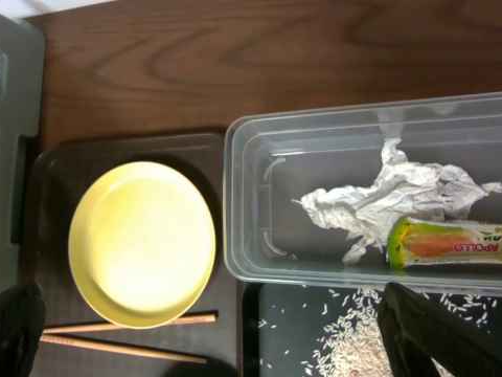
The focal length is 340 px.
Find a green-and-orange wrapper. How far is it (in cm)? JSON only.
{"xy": [427, 242], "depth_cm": 28.7}
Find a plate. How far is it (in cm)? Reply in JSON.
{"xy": [141, 236], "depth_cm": 40.3}
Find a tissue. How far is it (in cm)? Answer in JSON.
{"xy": [425, 192], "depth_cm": 29.6}
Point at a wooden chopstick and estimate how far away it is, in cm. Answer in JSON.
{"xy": [92, 345], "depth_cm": 40.2}
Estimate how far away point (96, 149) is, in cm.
43.9
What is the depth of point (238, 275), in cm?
26.2
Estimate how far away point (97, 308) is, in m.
0.392
